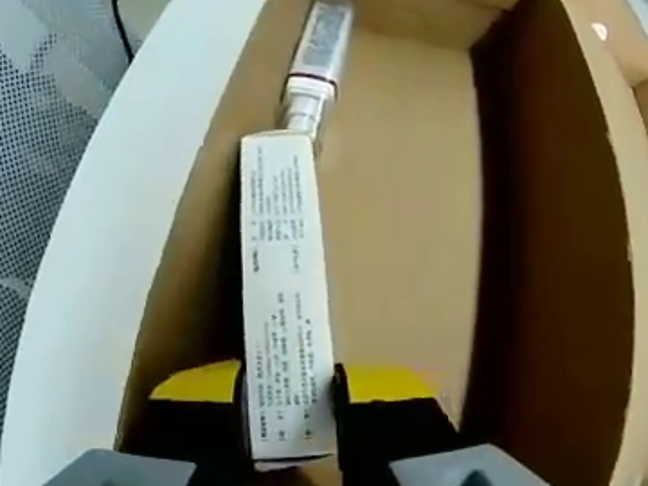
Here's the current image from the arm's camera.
Question: Width across the white carton seen at (283, 256), please.
Answer: The white carton seen at (283, 256): about 2.7 centimeters.

Question: If I'm looking through this camera, how far away is the white carton seen at (283, 256)?
Answer: Estimated at 13.0 centimeters.

